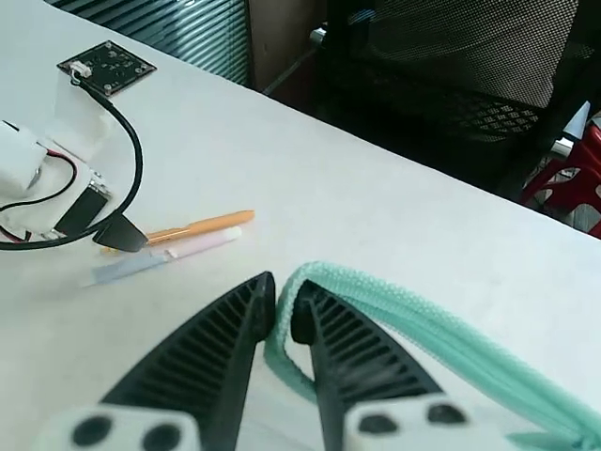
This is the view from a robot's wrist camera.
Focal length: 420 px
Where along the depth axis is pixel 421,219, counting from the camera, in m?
0.423 meters, roughly.
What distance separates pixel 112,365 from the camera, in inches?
About 11.8 inches from the camera.
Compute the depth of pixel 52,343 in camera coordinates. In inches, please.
It's 11.9 inches away.
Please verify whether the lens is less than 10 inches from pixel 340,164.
no
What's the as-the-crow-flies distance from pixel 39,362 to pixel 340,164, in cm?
31.3 centimeters or so.
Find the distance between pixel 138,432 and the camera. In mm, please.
About 72 millimeters.
